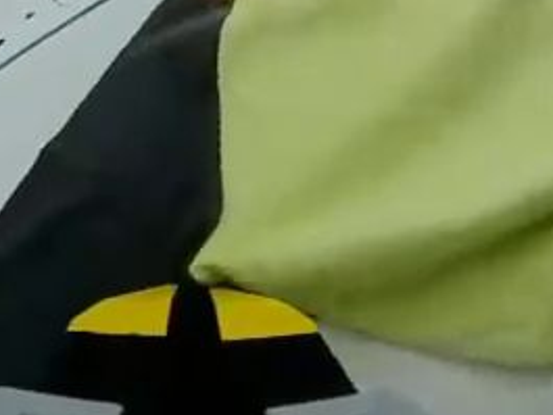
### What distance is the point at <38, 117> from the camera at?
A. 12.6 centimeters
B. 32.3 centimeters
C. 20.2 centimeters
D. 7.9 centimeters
C

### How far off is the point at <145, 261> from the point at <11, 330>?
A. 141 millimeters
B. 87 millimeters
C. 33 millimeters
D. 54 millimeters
D

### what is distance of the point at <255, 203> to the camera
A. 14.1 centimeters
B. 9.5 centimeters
A

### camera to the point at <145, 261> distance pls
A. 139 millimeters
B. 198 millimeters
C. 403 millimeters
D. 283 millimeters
A

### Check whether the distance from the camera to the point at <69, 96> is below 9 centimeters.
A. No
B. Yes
A

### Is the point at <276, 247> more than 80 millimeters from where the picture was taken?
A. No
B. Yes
B

